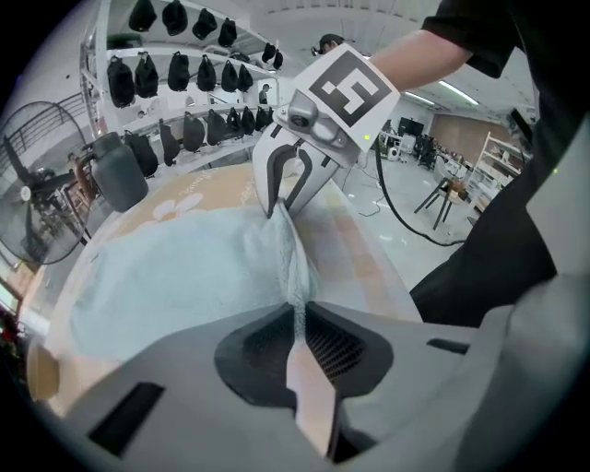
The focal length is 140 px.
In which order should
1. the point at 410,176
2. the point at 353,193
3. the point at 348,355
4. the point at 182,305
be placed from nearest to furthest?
the point at 348,355 < the point at 182,305 < the point at 353,193 < the point at 410,176

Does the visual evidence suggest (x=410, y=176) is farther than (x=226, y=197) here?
Yes

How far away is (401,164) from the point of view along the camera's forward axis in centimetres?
343.1

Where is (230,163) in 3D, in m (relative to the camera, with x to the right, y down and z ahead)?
(-1.016, -1.097, 1.915)

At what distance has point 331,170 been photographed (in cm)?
14.8

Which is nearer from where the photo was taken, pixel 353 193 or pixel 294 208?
pixel 294 208

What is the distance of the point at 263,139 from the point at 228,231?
4.68 inches

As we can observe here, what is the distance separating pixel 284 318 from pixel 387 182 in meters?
3.137

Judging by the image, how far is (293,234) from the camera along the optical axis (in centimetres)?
14.8

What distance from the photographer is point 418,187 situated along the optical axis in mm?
2366

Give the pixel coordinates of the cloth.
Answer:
[167,268]

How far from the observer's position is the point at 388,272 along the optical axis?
0.145 m

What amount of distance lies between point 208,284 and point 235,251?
0.046 meters

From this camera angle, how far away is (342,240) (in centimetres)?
18.1

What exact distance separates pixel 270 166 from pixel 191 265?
5.80 inches

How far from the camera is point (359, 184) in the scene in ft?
7.278

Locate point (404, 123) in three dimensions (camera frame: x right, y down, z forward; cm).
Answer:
(384.7, -397.3, 341.2)

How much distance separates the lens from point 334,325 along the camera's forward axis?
6.8cm
